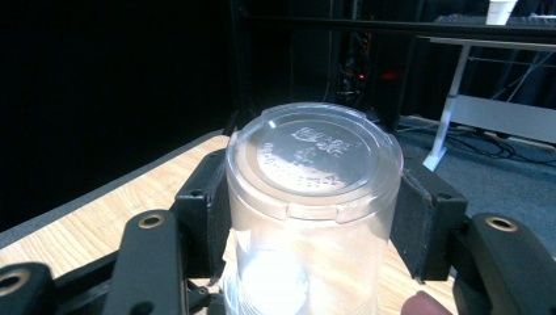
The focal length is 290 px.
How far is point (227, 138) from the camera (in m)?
0.699
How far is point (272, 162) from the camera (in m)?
0.083
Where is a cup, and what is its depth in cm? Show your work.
Pixel: (314, 160)
Edge pixels: (231, 207), (392, 211)
Span in pixels = sqrt((392 - 231)**2 + (211 - 207)**2) = 161 px
Physical span ~ 4.7 cm
Distance = focal length * physical span / span in pixels = 290 * 4.7 / 161 = 8.5 cm
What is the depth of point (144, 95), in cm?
114.8
